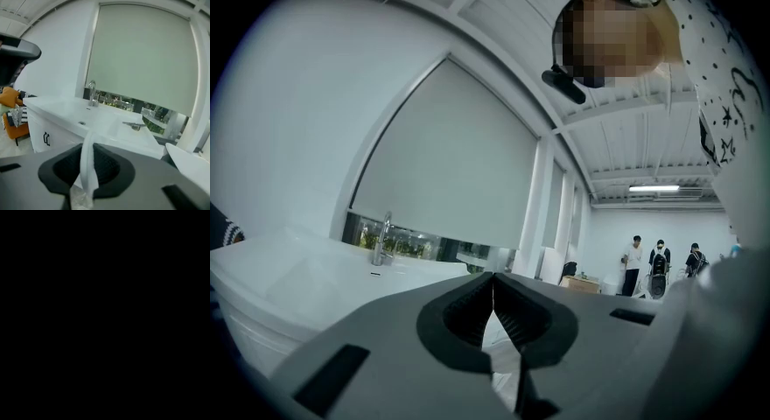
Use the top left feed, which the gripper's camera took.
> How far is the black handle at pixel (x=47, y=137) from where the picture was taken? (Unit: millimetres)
408 millimetres.
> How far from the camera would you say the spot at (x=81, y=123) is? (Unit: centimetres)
63.3 centimetres.
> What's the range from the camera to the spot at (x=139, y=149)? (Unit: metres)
0.262 metres.
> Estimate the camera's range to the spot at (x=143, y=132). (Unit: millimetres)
440 millimetres.
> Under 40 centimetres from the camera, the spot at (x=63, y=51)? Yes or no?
No.
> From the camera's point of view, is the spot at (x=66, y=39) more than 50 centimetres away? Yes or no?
Yes.
